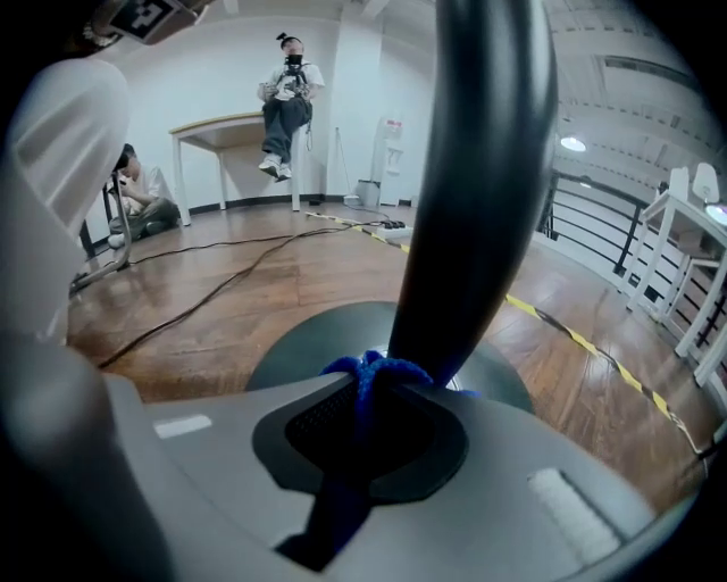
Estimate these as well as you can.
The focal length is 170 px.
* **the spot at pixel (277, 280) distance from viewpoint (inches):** 12.7
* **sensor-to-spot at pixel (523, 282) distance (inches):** 17.1
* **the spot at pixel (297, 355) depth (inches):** 6.8
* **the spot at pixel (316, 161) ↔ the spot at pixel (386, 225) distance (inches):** 72.1
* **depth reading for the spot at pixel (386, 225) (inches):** 26.4
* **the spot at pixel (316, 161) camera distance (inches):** 69.7
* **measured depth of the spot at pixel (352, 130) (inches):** 62.0
